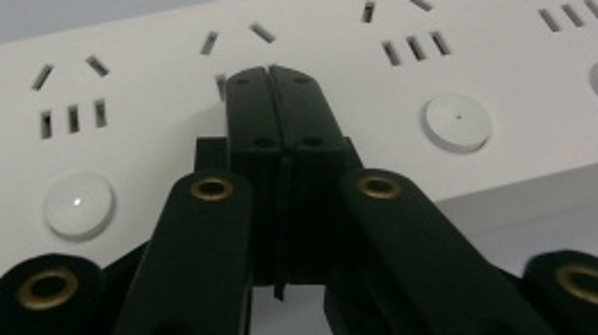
If a horizontal line swept up the image from its bottom edge, which would it touch first, the white power strip near 510,62 or the round white button near 455,119? The round white button.
If a marble started at the white power strip near 510,62 and rolled straight toward the right edge of the photo, would it cross the photo's centre line? No.
If this picture were rotated 90 degrees clockwise, which of the round white button near 455,119 or the white power strip near 510,62 would be further left? The round white button.
